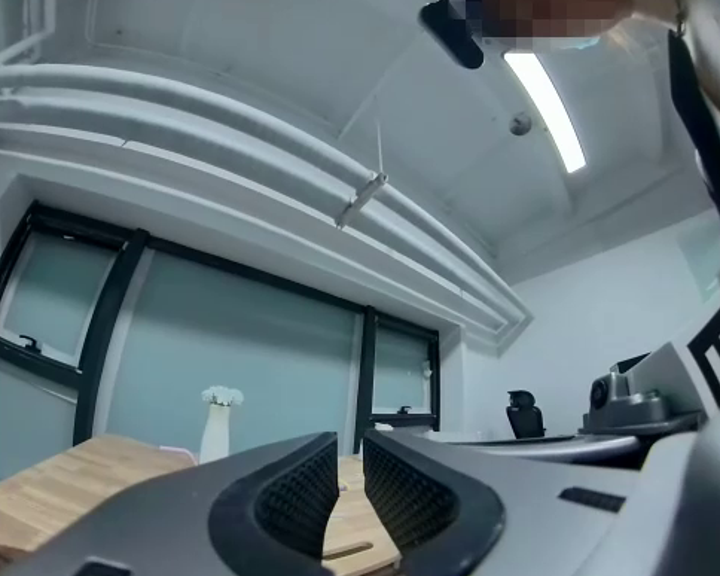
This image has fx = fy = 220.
depth of the surface at (x=359, y=115):
160 centimetres
Euclidean the surface at (x=441, y=149)–the surface at (x=226, y=311):
233 centimetres
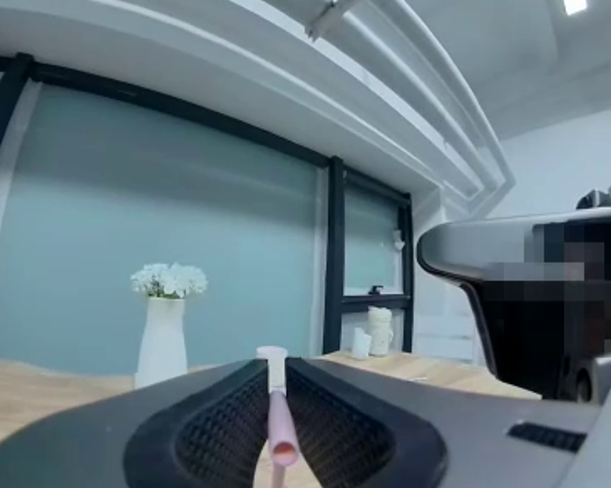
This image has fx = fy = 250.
depth of the surface at (x=208, y=278):
102 centimetres
Euclidean the surface at (x=211, y=191)–the surface at (x=163, y=102):
45 centimetres
